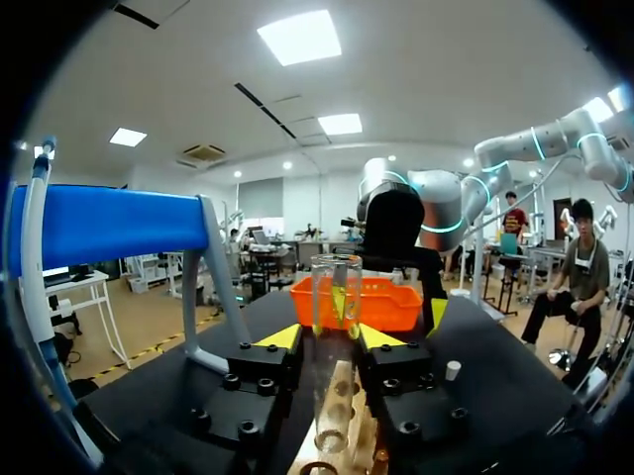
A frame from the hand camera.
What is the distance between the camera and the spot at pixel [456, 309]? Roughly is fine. About 50 cm.
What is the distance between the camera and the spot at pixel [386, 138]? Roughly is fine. About 333 cm.
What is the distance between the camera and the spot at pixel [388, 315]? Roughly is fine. About 41 cm.
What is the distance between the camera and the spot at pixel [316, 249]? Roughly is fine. About 403 cm.
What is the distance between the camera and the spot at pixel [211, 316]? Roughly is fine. About 216 cm.
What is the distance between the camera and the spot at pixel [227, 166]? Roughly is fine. About 400 cm.
